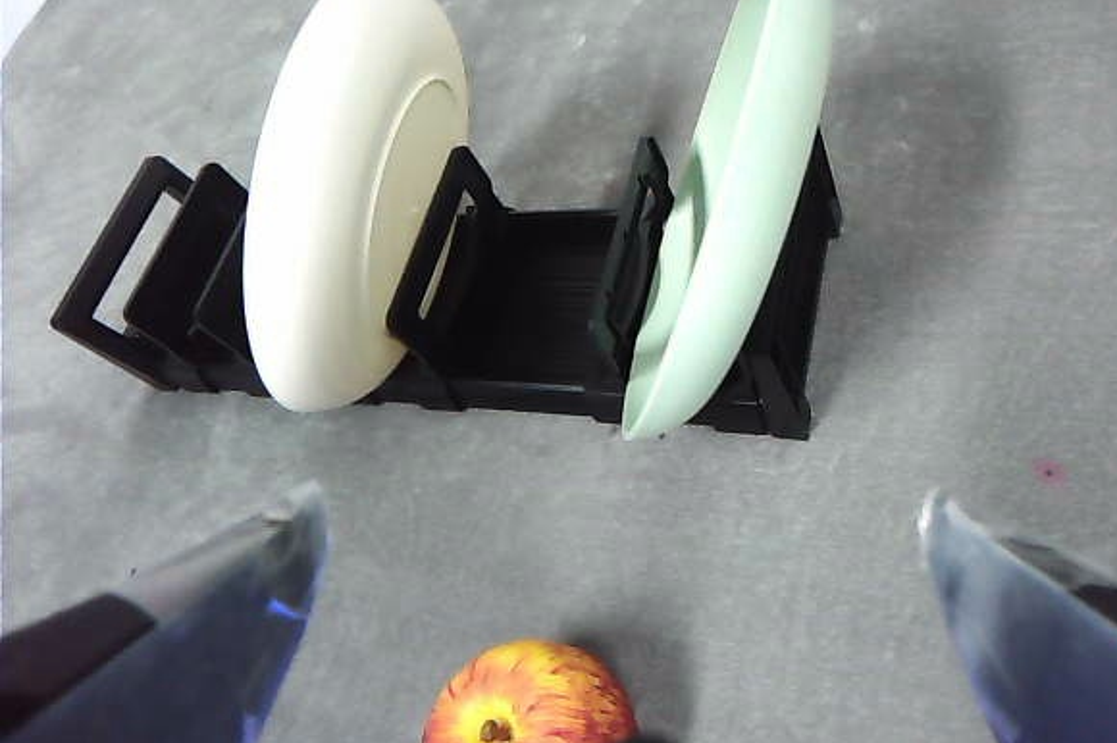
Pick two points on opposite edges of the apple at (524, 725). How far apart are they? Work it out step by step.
Actual size ≈ 7.2 cm
Opposite edges: (426, 725), (634, 725)
Size in pixels = 634 - 426 = 208 px
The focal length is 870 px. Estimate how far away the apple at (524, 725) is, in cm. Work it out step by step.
Depth = focal length · actual size / size in pixels = 870 · 7.2 / 208 = 30.1 cm
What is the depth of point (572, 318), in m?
0.443
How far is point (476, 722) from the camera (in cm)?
29.7
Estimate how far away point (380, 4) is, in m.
0.329
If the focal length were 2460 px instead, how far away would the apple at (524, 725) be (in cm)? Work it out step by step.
Depth = focal length · actual size / size in pixels = 2460 · 7.2 / 208 = 85.2 cm
